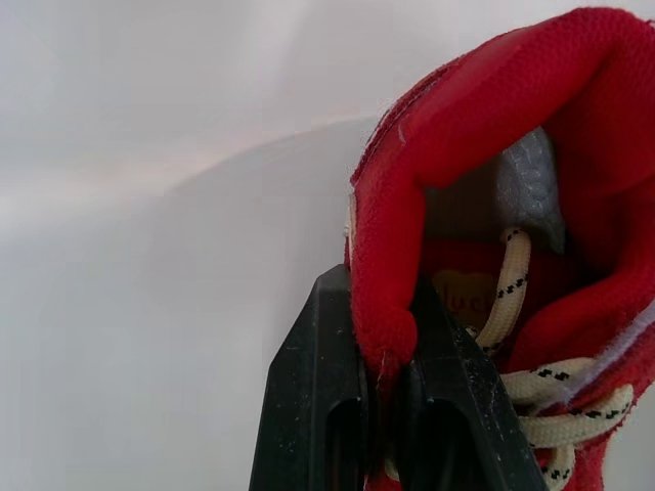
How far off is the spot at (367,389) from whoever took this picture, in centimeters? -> 6.1 centimeters.
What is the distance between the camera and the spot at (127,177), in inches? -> 4.7 inches.
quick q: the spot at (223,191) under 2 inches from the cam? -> No.
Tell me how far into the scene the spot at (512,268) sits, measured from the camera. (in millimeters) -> 80 millimeters.
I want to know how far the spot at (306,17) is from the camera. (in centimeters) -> 11.5 centimeters.
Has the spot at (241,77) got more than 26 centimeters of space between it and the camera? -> No.
